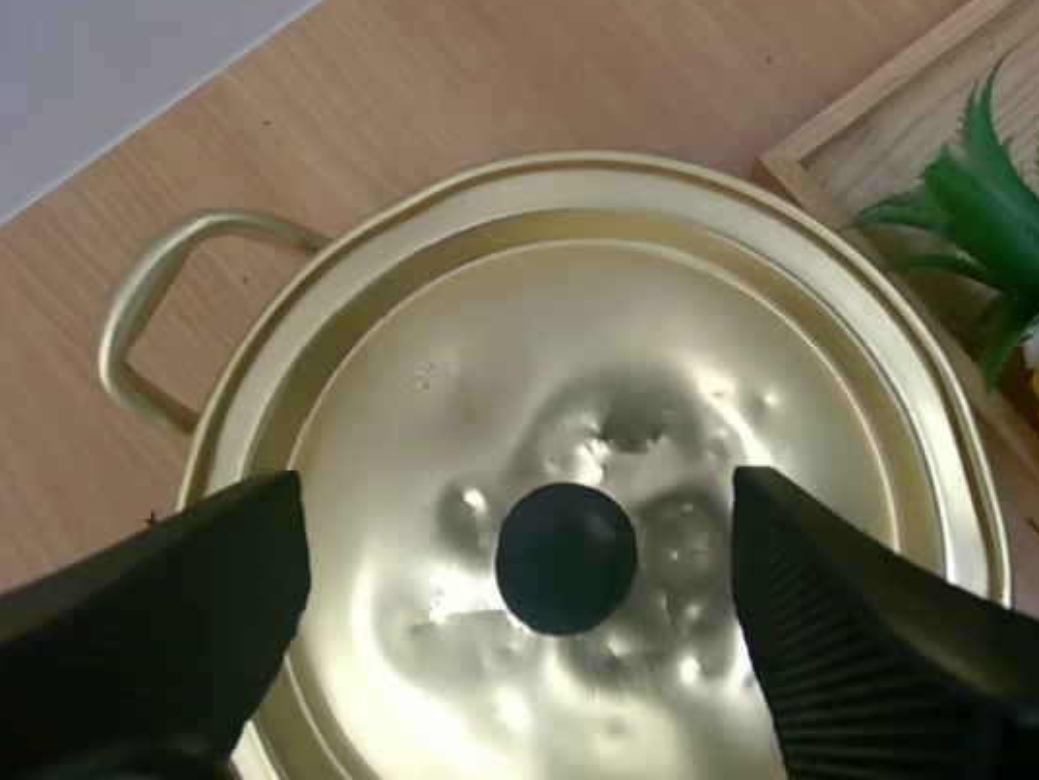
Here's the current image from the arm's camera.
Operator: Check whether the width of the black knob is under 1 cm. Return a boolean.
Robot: false
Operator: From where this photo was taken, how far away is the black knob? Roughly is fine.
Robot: approximately 13 cm
